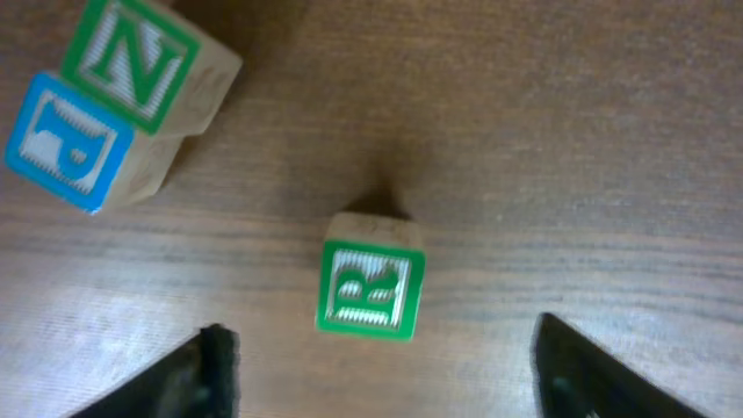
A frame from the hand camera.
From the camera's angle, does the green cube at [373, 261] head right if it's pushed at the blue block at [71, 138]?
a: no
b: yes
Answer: a
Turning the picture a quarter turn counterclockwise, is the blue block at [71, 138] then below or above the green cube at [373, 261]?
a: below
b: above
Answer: a
